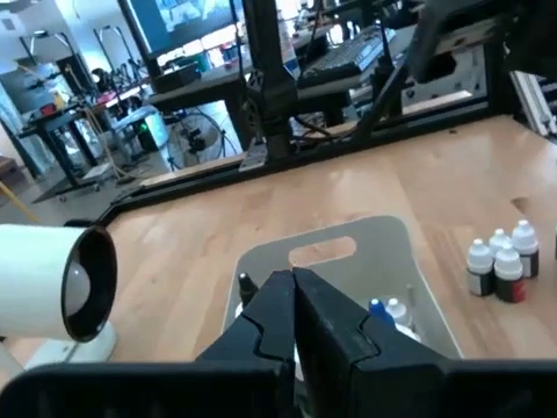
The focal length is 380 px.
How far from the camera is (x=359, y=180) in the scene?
1.855 feet

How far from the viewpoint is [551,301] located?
290mm

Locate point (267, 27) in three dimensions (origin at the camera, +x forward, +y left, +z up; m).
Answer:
(0.567, 0.017, 0.273)

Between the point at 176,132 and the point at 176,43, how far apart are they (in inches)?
99.85

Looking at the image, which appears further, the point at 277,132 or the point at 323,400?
the point at 277,132

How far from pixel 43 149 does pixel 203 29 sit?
3712 mm

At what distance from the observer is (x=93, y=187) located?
3641 millimetres

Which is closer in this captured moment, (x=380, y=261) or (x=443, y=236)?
(x=380, y=261)

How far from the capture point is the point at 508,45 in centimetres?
23.6

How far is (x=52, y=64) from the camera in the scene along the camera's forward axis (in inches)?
152.70

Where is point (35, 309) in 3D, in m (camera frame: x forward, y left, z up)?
(0.294, 0.200, -0.083)

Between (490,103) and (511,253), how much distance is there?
1.360ft

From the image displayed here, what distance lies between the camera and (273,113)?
0.65 metres

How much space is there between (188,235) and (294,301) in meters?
0.52

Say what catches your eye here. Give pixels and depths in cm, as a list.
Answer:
- large white cylinder cup (7, 285): 29.4 cm

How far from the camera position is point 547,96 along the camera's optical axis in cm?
60.6

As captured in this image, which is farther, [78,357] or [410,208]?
[410,208]

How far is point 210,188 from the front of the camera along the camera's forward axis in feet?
2.36
